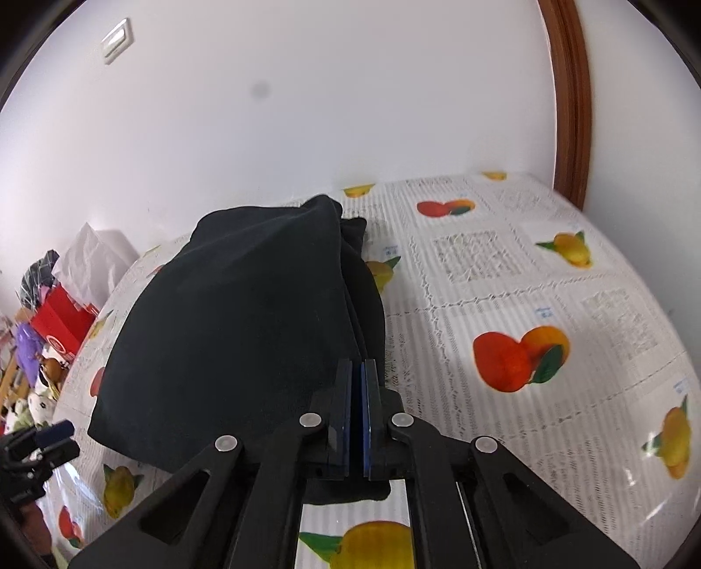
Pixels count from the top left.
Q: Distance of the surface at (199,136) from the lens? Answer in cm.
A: About 36.5 centimetres
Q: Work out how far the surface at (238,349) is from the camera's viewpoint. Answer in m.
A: About 0.148 metres
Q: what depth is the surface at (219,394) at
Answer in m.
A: About 0.134 metres
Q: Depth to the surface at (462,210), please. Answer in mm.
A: About 321 millimetres
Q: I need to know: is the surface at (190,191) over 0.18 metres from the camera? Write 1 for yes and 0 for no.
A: 1
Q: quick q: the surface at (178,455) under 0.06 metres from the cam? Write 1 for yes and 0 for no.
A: 0
